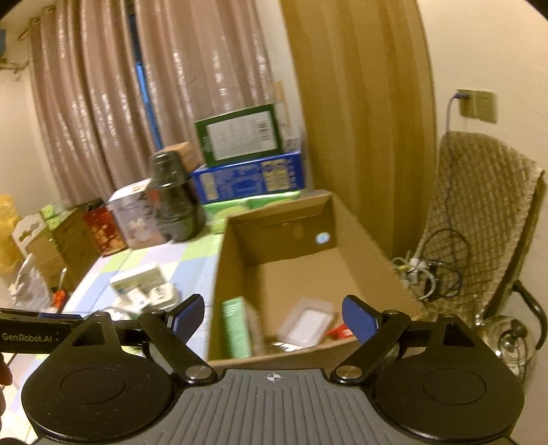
The camera sees pixel (378, 363) at a depth of 6.0cm.
The camera sees pixel (346, 191) at a depth of 83.5cm.
The camera sees pixel (225, 164) at a depth of 59.5cm.
